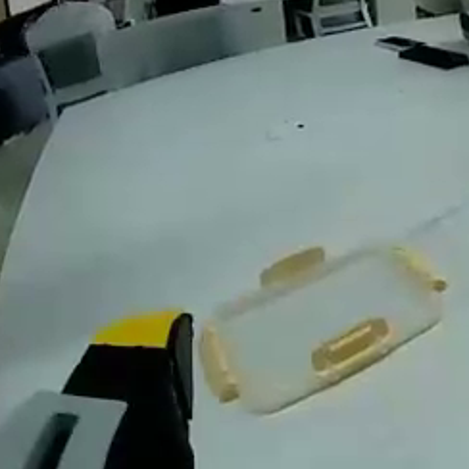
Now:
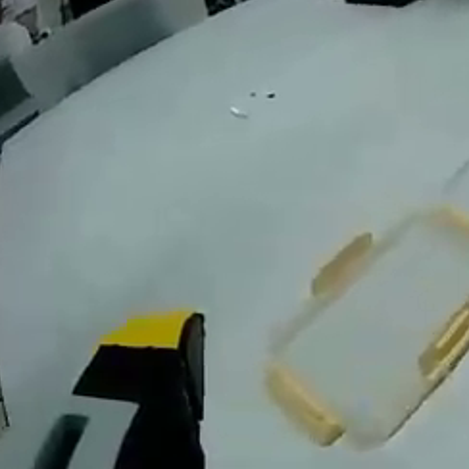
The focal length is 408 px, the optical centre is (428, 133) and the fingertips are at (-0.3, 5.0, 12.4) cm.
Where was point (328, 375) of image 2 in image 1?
[248, 350]
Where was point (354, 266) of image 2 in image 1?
[305, 273]
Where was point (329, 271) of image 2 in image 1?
[279, 270]
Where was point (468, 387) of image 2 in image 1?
[354, 395]
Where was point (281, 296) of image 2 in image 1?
[241, 283]
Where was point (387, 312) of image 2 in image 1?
[316, 316]
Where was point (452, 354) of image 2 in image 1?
[350, 363]
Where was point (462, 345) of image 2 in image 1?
[362, 358]
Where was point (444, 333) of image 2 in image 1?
[340, 340]
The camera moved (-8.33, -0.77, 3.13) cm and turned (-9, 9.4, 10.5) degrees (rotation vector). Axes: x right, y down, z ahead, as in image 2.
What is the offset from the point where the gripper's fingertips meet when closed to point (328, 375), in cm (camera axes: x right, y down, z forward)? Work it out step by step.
In image 1: (248, 350)
Lens distortion: too large to triangulate
Estimated depth: about 22.6 cm
Right of the camera: about -6.5 cm
Down from the camera: about 15.8 cm
From the fingertips = (right, down, depth) - fingertips = (-6.5, 15.8, 22.6) - (-0.3, 5.0, 12.4) = (-6.2, 10.8, 10.2) cm
Would closing now pinch that exact spot? no
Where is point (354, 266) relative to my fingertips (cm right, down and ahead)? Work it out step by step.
In image 1: (305, 273)
Lens distortion: large, but it has little effect on this depth
With the camera's turn undone = (305, 273) rotated by (9, -9.4, -10.5) degrees = (258, 237)
Parallax in x = 258 - 354 = -96 px
Pixels from centre = 258 - 428 = -170 px
Depth = (focal length * move right - pixels from centre * move ahead) / parallax = (408 * (-8.33) - (-170) * 3.13) / (-96) = (-3398.64 - (-532.1)) / (-96) = -2866.54 / (-96) = 29.9 cm
Right of the camera: about -5.7 cm
Down from the camera: about 10.2 cm
From the fingertips = (right, down, depth) - fingertips = (-5.7, 10.2, 29.9) - (-0.3, 5.0, 12.4) = (-5.4, 5.2, 17.5) cm
Would closing now pinch that exact spot? no
